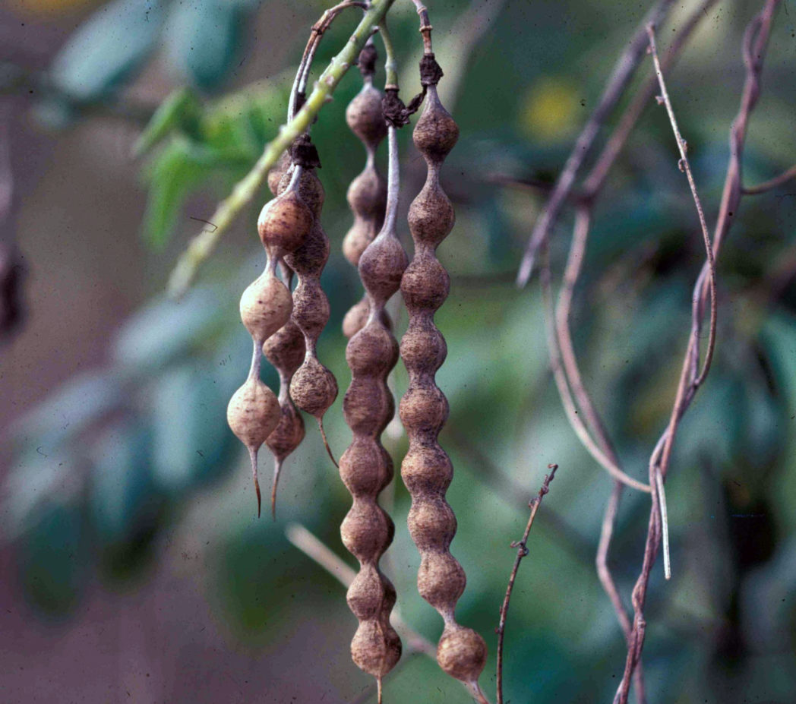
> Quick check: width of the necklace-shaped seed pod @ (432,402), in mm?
11mm
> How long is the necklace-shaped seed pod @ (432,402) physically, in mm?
141mm
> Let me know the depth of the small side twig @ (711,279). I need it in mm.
331mm
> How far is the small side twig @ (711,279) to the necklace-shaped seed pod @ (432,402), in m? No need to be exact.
0.08m
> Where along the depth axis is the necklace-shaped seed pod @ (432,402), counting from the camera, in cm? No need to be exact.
31cm
